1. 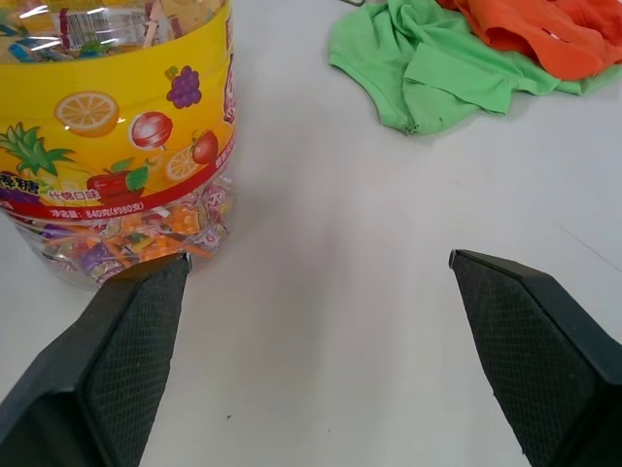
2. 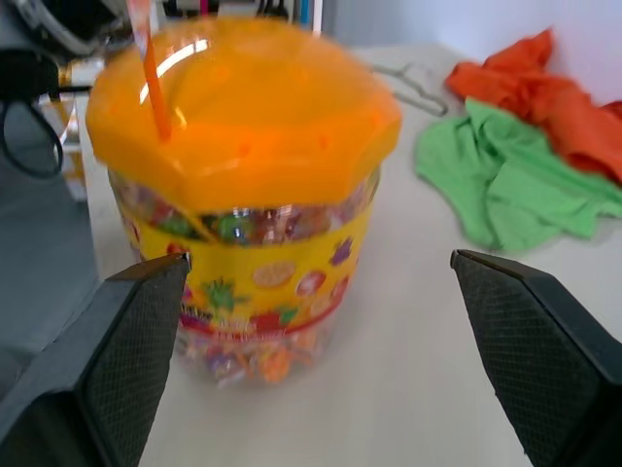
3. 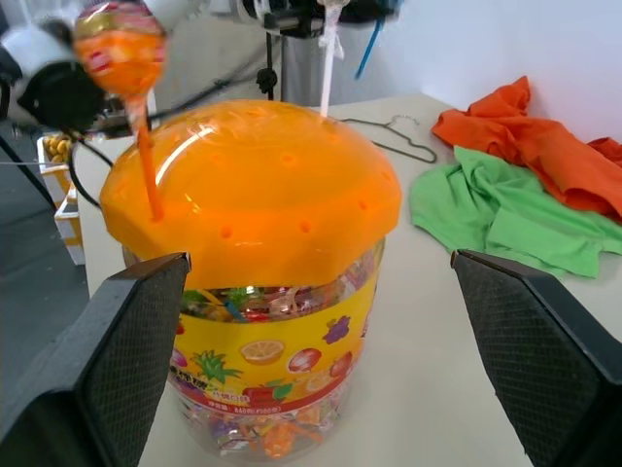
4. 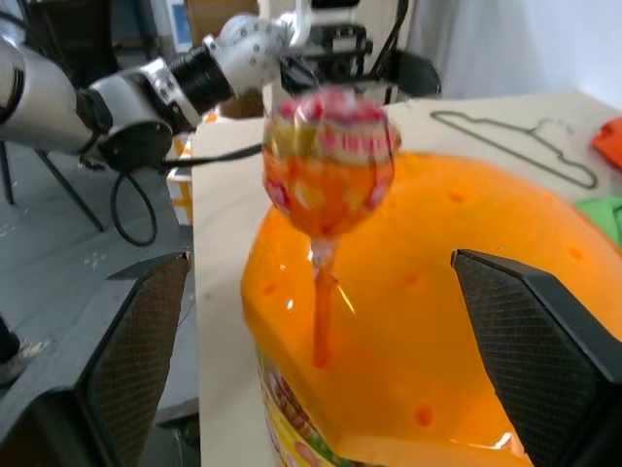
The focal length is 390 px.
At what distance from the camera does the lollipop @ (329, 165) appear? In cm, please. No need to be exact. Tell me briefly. 8 centimetres or so.
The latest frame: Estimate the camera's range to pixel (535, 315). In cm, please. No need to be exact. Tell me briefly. Roughly 7 centimetres.
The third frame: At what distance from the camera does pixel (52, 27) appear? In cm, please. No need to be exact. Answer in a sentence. That's 30 centimetres.
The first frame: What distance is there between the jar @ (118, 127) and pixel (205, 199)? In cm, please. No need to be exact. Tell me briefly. Roughly 7 centimetres in a straight line.
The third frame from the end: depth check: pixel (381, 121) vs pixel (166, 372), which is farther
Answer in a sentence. I'd go with pixel (381, 121).
